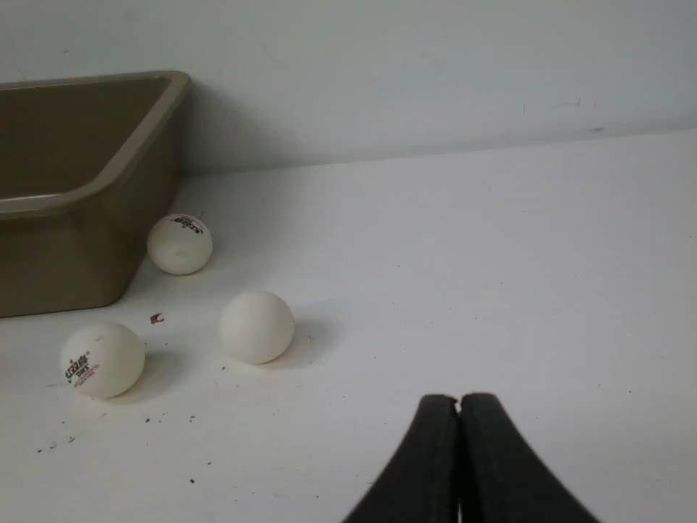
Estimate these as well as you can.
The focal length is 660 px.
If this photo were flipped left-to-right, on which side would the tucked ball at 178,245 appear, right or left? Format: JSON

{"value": "right"}

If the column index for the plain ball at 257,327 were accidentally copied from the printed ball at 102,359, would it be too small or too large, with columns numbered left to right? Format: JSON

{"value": "too small"}

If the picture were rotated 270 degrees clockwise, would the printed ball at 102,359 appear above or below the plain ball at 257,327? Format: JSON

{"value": "below"}

